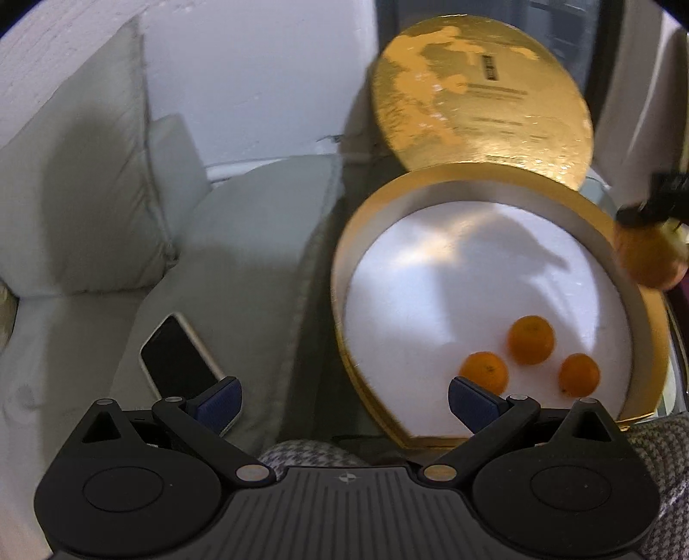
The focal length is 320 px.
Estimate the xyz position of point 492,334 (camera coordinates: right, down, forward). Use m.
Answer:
(0.146, 0.032, 0.300)

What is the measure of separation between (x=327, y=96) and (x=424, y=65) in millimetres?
166

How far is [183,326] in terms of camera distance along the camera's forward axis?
1.097 ft

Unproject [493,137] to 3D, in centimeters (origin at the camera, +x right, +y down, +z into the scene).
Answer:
(20.7, -23.6, 37.8)

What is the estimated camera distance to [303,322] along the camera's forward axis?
0.346 m

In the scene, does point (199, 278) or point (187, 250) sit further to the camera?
point (187, 250)

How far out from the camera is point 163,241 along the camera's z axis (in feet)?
1.461

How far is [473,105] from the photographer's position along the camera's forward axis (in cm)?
37.1

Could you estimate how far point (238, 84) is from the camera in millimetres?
425

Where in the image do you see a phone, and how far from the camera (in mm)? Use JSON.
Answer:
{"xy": [181, 358], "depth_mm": 316}

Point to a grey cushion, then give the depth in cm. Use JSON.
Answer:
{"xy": [241, 258], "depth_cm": 38.5}

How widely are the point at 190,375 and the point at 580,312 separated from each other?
0.441 meters

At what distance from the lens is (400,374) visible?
0.290 metres

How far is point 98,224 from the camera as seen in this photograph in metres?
0.391

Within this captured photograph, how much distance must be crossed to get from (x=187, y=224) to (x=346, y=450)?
442 millimetres

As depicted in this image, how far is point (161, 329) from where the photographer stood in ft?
1.115

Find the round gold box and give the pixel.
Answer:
(637, 318)

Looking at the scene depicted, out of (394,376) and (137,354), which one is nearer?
(394,376)

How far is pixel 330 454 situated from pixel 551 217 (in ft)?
1.318

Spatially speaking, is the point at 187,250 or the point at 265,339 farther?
the point at 187,250
